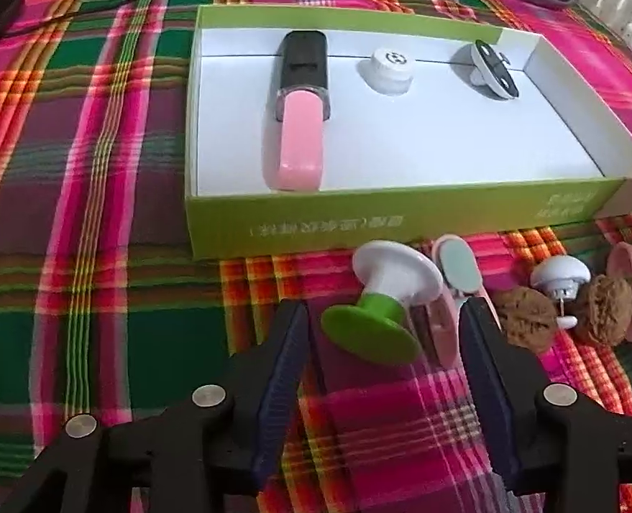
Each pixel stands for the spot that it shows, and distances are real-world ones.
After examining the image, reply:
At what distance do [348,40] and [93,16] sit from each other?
194 millimetres

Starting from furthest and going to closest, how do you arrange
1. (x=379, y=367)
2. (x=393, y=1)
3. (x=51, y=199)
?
1. (x=393, y=1)
2. (x=51, y=199)
3. (x=379, y=367)

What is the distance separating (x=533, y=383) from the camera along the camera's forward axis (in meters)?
0.079

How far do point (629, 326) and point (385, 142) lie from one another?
15.1cm

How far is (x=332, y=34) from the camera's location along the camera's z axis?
0.792 feet

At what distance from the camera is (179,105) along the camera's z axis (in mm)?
214

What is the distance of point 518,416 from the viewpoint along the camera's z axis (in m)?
0.072

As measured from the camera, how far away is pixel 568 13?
0.414 m

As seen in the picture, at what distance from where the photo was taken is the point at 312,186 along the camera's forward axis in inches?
7.11

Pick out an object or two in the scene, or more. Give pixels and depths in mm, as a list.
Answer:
- white hook [558,279]: 160 mm

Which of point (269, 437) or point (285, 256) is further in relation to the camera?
point (285, 256)

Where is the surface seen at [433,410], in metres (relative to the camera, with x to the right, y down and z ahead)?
(0.039, 0.055, 0.145)

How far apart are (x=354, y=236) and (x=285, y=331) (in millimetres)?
75

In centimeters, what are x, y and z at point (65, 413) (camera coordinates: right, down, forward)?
(-8.6, 5.5, 12.7)

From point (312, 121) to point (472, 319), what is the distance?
0.117m

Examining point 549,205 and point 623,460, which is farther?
point 549,205

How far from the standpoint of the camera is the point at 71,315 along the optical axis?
0.482 feet

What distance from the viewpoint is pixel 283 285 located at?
0.166 metres
